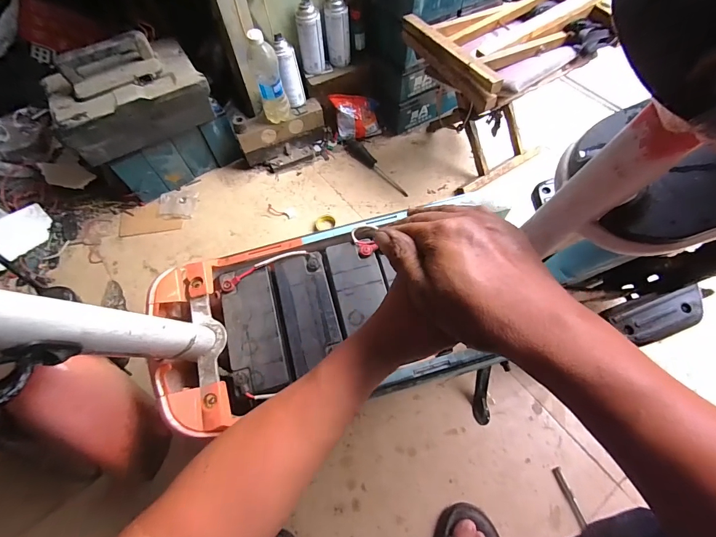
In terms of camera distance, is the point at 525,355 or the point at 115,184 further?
the point at 115,184

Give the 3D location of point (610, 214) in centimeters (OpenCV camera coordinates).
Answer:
(25.1, -5.3, 34.2)

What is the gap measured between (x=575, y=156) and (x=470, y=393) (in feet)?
1.582

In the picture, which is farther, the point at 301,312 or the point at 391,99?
the point at 391,99

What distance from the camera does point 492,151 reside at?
39.61 inches

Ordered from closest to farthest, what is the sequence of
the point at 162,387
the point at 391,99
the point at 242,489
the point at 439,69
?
the point at 242,489, the point at 162,387, the point at 439,69, the point at 391,99

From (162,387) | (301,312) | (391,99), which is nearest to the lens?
(162,387)

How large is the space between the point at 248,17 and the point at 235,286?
69.3 cm

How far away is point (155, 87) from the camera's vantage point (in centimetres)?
77.5

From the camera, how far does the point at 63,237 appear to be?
90.4 centimetres

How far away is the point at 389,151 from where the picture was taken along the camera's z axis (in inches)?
40.60

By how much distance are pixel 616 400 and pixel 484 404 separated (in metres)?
0.546

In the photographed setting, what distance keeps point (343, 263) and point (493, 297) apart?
1.035 feet

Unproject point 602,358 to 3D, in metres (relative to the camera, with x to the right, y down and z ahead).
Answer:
(0.135, 0.049, 0.190)

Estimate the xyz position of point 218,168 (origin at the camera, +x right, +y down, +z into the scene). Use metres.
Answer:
(-0.414, -0.297, 1.024)

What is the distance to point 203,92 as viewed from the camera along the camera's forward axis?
2.693 feet

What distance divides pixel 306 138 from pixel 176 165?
366 mm

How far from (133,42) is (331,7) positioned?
18.39 inches

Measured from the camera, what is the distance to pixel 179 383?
1.534 ft

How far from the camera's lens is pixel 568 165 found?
0.381 m

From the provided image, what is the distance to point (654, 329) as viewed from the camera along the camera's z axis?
22.63 inches

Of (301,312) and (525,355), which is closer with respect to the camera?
(525,355)

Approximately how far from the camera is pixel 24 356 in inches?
9.89
